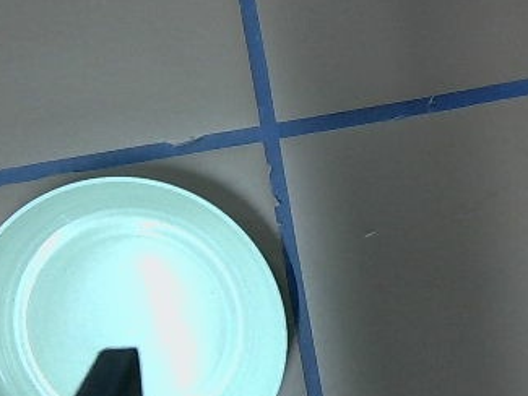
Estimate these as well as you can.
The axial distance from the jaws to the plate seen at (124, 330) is 11.8 in.
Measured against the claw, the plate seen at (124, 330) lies left.
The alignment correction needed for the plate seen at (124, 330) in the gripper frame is 5.4 in to the left and 4.7 in down.
